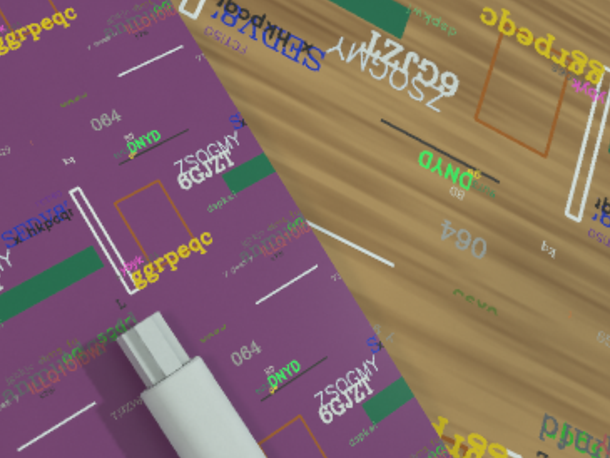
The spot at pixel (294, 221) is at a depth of 26.4 centimeters.
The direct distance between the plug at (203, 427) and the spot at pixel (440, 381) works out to 10.3 centimeters.
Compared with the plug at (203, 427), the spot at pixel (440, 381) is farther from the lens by 7.8 centimeters.
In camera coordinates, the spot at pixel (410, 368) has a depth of 29.8 centimeters.
